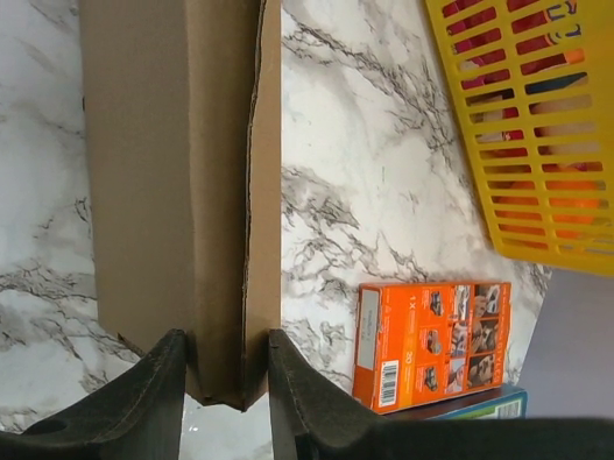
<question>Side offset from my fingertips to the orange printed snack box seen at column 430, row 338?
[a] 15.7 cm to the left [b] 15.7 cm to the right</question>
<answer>b</answer>
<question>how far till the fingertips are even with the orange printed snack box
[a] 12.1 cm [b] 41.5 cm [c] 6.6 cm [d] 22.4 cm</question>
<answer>a</answer>
